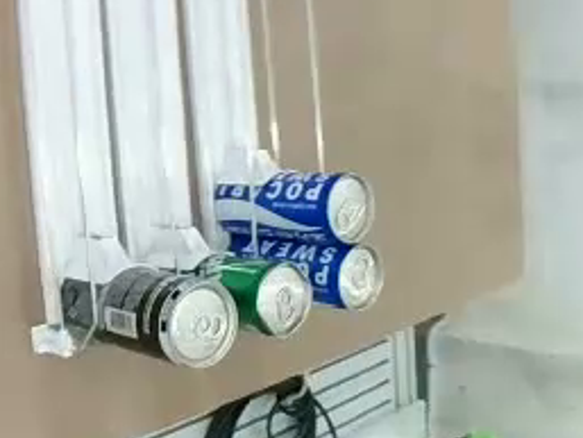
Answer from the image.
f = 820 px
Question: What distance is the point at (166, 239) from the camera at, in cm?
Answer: 62.4 cm

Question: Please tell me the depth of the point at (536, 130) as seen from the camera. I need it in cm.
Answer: 205.4 cm

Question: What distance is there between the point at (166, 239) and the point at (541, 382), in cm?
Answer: 172.8 cm

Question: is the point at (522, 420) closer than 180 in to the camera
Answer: yes

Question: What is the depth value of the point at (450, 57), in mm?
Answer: 929 mm

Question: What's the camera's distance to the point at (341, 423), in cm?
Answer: 104.7 cm

